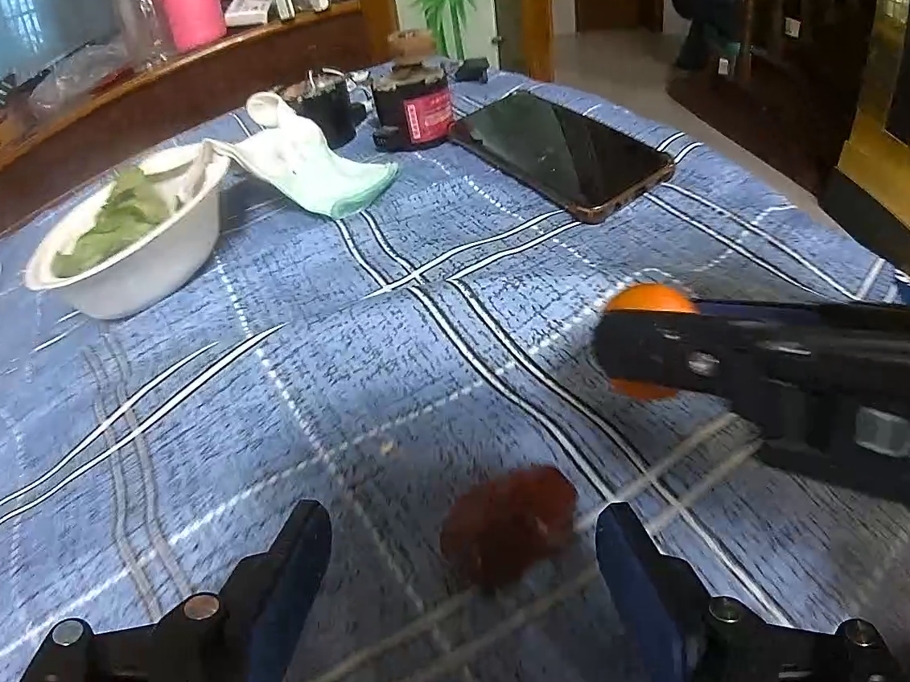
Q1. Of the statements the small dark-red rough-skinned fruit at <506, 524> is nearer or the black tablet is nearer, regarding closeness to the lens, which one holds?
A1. the small dark-red rough-skinned fruit is nearer

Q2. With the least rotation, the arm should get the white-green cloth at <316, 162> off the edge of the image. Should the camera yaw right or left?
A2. right

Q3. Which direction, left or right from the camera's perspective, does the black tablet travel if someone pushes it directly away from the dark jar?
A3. right

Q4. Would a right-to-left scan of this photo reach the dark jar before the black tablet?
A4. no

